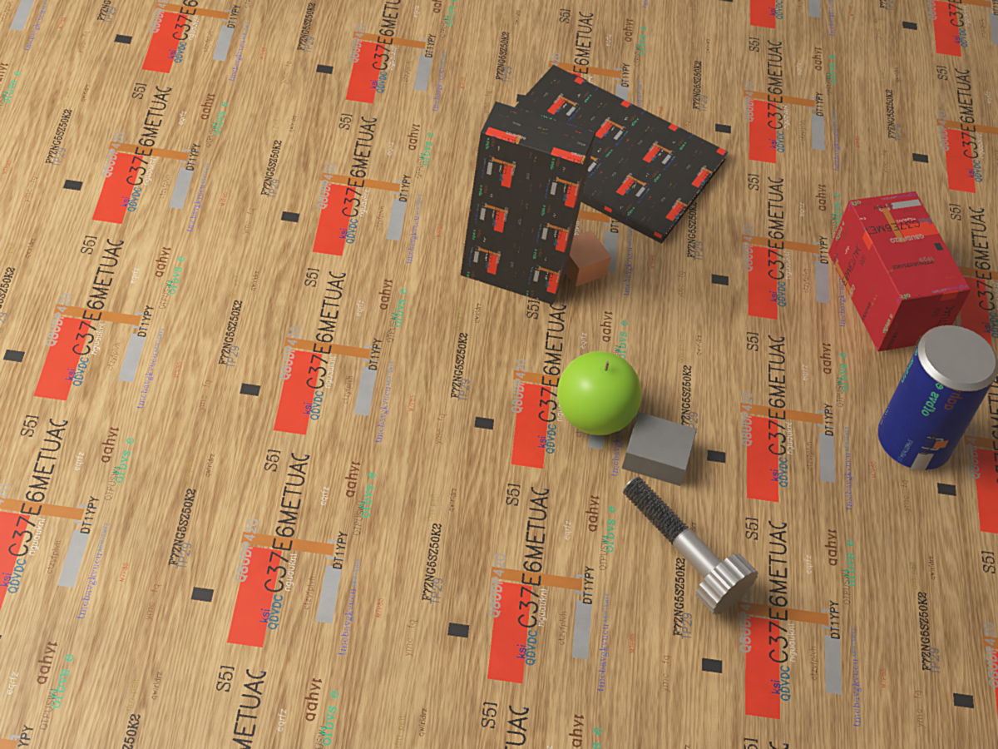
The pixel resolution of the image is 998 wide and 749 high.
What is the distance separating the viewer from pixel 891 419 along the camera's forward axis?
4.664 feet

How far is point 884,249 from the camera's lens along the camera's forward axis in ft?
4.89

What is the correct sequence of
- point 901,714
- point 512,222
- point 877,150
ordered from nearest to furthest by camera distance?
1. point 901,714
2. point 512,222
3. point 877,150

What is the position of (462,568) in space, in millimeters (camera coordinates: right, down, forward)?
(-28, 152, 1332)

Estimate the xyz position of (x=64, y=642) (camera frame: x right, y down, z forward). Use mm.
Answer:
(-321, 198, 1257)

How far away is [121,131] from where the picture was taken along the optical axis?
157.4cm

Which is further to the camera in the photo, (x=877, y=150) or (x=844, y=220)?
(x=877, y=150)

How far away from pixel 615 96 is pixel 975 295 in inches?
15.43

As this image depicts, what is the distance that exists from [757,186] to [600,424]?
14.26 inches

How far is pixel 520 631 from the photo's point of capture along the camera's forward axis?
1.30 metres

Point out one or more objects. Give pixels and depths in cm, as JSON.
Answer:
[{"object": "bolt", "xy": [714, 572], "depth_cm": 130.4}, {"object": "can", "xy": [937, 397], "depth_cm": 135.9}]

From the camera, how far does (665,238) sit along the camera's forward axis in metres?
1.57

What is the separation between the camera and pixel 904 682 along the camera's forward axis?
131.5cm

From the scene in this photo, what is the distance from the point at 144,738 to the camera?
47.97 inches

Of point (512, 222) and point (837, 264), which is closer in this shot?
point (512, 222)

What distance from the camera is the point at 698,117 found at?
5.482 feet

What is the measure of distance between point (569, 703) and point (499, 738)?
0.200ft

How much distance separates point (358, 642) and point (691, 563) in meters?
0.27
